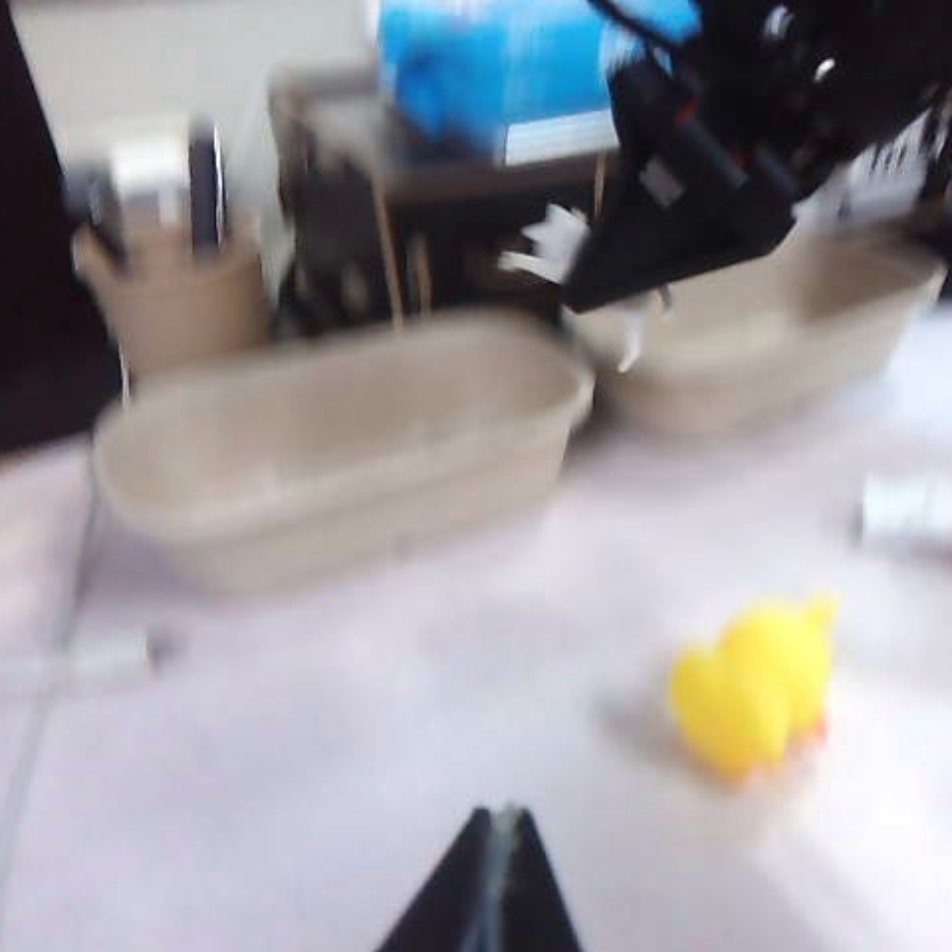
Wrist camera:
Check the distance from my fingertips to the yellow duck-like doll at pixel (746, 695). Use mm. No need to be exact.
160 mm.

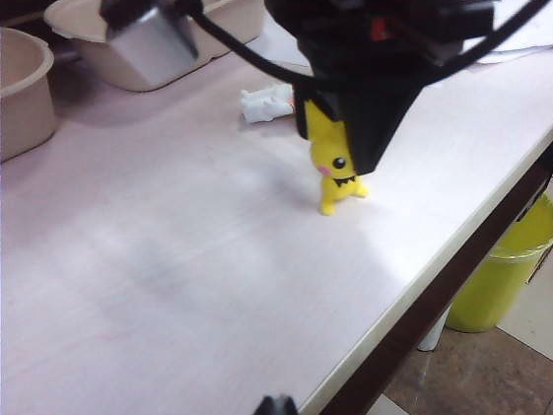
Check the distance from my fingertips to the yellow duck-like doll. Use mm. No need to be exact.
153 mm.

